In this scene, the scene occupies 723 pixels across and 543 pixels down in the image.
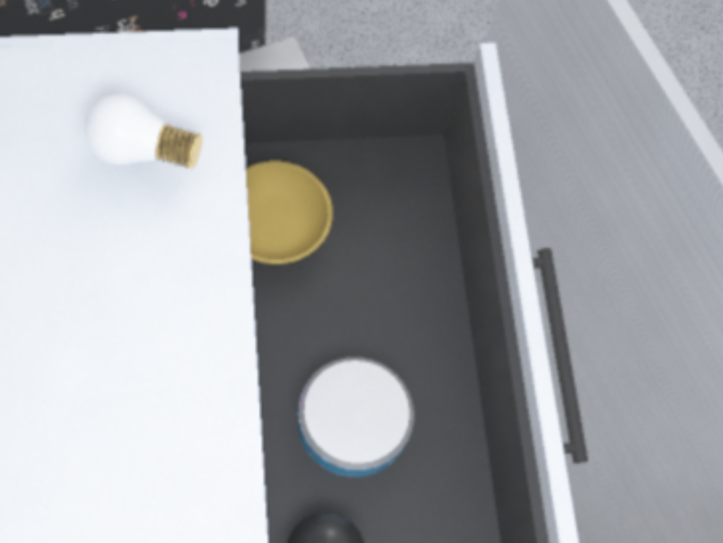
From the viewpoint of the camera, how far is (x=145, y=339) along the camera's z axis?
0.64 meters

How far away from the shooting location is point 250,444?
0.62 m

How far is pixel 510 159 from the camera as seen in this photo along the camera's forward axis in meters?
0.73

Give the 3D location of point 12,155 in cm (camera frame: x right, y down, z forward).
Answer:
(-24.2, -8.0, 68.0)

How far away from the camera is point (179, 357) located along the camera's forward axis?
0.64 metres

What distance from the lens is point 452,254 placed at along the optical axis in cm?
82.4

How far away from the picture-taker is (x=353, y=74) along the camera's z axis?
771 mm

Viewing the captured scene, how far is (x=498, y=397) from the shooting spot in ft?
2.38

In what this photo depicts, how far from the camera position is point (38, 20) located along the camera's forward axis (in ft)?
3.85

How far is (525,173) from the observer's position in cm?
148.4
